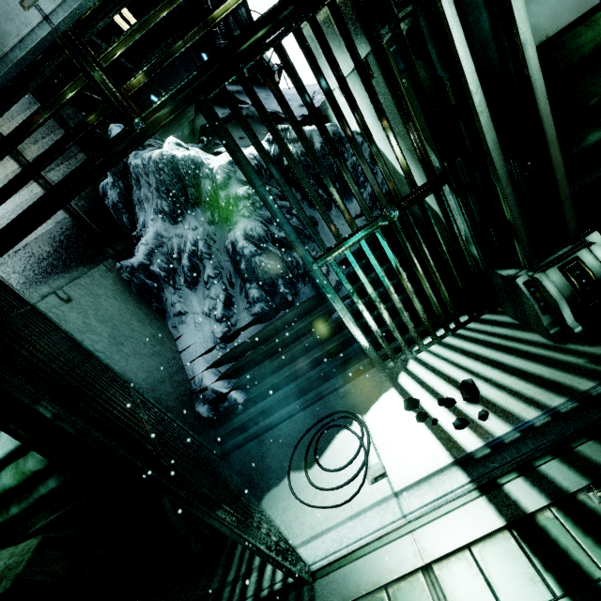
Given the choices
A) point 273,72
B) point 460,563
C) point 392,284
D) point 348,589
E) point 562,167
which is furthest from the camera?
point 273,72

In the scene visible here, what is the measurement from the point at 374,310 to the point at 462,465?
1.84 metres

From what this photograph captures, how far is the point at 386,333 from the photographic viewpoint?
11.3ft

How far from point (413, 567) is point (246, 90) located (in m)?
3.32

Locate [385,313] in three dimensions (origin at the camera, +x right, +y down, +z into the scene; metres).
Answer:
(0.82, 0.12, 2.91)

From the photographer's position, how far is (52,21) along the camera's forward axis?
68.6 inches

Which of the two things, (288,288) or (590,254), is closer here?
(590,254)

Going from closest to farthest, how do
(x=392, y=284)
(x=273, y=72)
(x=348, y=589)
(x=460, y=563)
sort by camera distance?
(x=460, y=563)
(x=348, y=589)
(x=392, y=284)
(x=273, y=72)

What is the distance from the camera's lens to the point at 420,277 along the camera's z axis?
9.20ft

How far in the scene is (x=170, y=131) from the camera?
23.5 feet

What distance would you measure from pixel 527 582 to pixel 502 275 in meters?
2.04

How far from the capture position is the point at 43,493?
10.8ft

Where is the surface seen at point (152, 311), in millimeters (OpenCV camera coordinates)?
(-2090, 153, 4246)

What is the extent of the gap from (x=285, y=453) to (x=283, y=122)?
5.51 metres

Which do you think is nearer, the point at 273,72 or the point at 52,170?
the point at 52,170

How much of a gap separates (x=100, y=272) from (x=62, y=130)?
3.09 m

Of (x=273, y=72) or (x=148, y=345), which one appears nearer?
(x=148, y=345)

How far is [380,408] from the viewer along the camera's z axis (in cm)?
295

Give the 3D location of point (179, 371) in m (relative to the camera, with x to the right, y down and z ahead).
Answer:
(-1.61, 0.94, 4.00)

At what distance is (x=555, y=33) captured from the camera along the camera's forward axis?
207cm

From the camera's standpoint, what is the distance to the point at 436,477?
2215mm

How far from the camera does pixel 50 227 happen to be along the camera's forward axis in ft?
11.3

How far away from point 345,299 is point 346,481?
193cm
